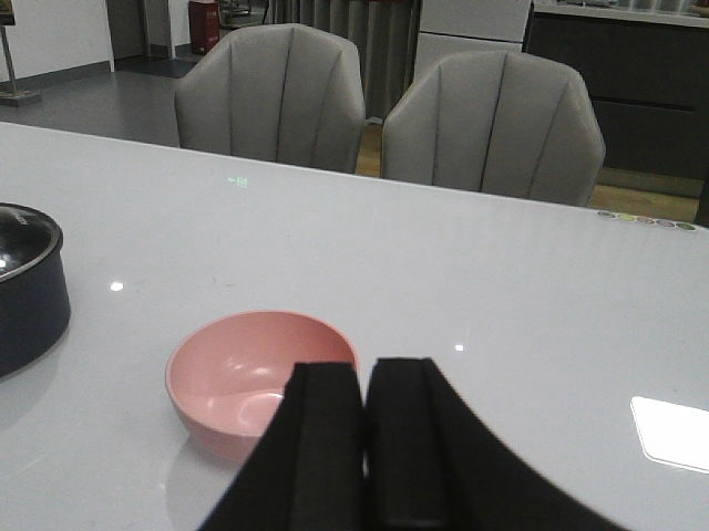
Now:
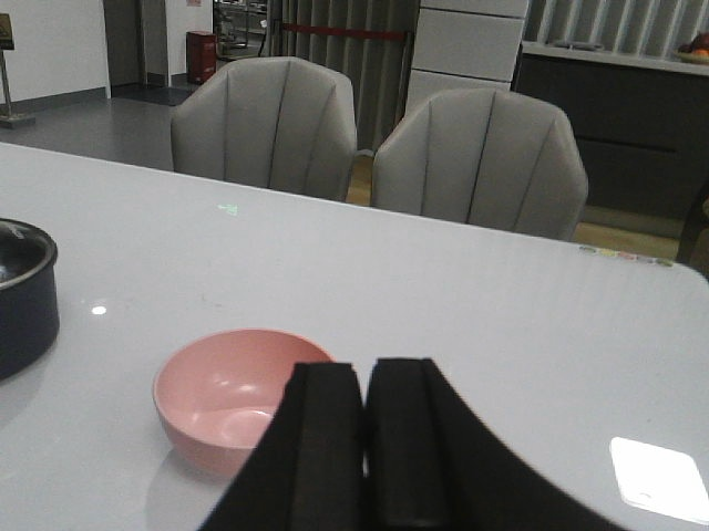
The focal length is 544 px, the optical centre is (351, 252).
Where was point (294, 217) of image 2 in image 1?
[303, 191]
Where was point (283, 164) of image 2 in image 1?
[289, 136]
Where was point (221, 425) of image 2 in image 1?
[237, 410]
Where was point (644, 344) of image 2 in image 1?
[666, 313]
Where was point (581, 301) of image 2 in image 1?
[600, 270]
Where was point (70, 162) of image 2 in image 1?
[74, 141]
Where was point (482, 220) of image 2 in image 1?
[495, 188]
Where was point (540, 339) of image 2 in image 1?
[559, 311]
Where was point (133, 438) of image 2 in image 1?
[149, 424]
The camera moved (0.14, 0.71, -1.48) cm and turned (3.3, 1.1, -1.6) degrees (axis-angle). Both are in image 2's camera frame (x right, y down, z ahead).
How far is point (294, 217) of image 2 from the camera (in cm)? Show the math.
Match in image 1: (303, 191)
Lens distortion: small
Corrected for the turn = (303, 191) rotated by (-3.3, -1.1, 1.6) degrees = (294, 221)
Disparity in y = 221 - 217 = 4 px, too small to triangulate
Depth by eye ≈ 84.9 cm
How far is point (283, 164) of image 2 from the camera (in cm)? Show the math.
Match in image 1: (289, 136)
Lens distortion: small
Corrected for the turn = (289, 136) rotated by (-3.3, -1.1, 1.6) degrees = (282, 166)
Disparity in y = 166 - 164 = 2 px, too small to triangulate
Depth by eye ≈ 145.9 cm
